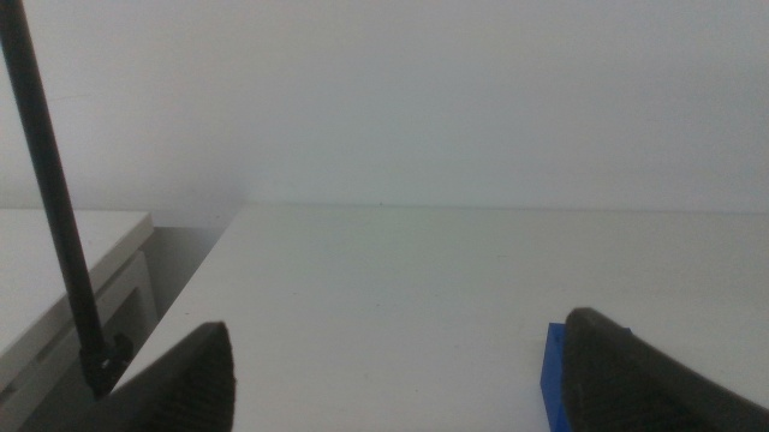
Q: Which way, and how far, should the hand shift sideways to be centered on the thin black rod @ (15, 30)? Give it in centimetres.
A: left: 25.5
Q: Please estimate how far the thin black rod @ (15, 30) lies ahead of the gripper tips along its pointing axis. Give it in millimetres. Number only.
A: 291
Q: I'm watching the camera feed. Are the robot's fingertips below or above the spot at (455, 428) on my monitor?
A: above
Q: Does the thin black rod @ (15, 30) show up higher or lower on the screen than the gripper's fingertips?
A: higher
